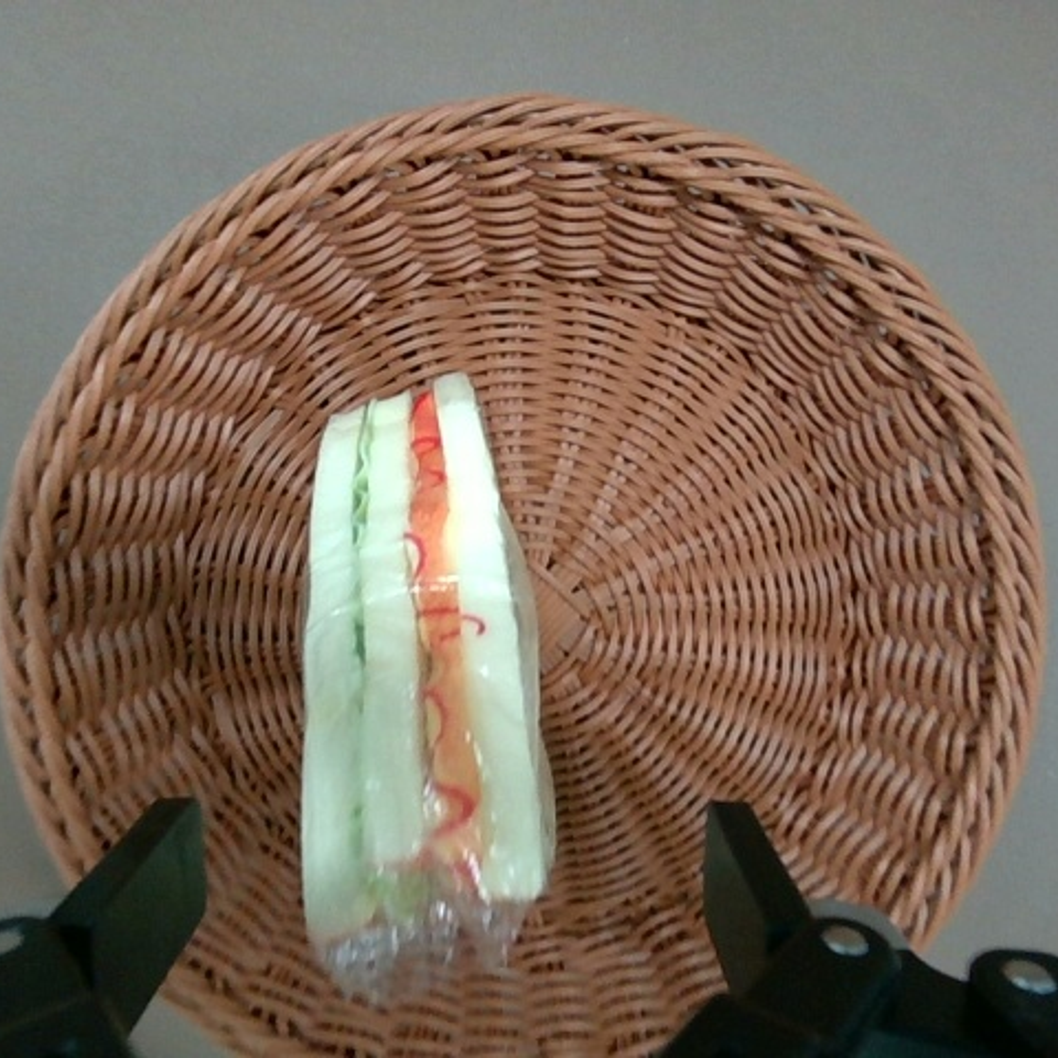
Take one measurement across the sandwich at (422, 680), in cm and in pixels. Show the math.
Physical size ~ 14.0 cm
Edge pixels: (412, 392), (432, 956)
Apparent size = sqrt((432 - 412)**2 + (956 - 392)**2) = 564 px
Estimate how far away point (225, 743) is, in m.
0.28
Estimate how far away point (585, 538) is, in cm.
27.8
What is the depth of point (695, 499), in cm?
27.7
